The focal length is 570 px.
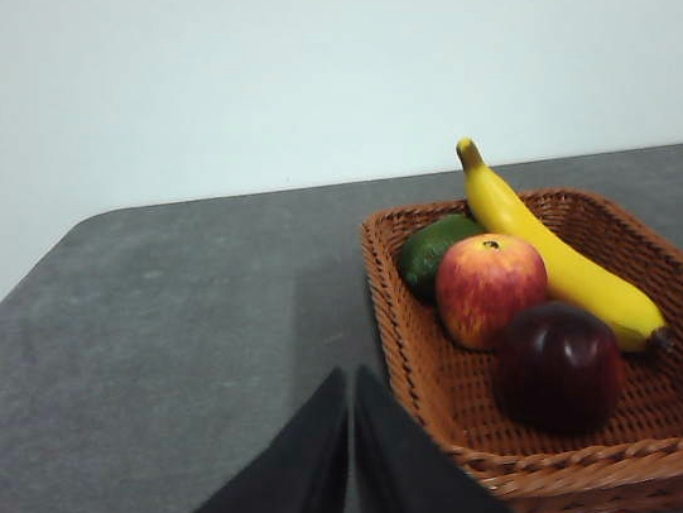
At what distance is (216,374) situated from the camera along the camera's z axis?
15.47 inches

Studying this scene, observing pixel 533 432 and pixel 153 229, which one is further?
pixel 153 229

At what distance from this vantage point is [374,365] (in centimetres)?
38.5

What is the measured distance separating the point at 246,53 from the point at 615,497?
1.917ft

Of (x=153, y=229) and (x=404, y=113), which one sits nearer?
(x=153, y=229)

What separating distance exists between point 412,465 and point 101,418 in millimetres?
330

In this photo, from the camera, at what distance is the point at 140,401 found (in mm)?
375

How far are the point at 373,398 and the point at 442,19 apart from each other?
648mm

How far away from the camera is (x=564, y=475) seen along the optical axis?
0.212 meters

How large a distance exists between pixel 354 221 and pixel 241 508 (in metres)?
0.553

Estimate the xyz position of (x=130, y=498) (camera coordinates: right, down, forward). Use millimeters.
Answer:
(-109, 125, 302)

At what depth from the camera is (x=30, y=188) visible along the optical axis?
713 millimetres

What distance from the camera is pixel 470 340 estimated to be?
1.172 ft

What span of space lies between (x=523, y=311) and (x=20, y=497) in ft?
0.932

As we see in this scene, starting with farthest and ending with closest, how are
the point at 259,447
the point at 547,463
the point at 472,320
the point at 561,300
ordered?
the point at 561,300 → the point at 472,320 → the point at 259,447 → the point at 547,463

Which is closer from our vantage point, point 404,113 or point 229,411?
point 229,411

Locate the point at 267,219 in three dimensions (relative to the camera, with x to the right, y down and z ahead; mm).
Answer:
(-85, -43, 656)

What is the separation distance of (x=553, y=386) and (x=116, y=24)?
1.964 feet

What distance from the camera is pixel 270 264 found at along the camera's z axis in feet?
1.786

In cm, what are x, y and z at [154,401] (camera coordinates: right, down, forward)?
(-12.0, 9.3, 37.3)

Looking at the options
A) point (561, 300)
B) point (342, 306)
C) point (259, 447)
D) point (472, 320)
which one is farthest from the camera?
point (342, 306)

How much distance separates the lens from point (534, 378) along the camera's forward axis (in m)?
0.283

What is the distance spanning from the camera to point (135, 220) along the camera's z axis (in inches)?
27.30
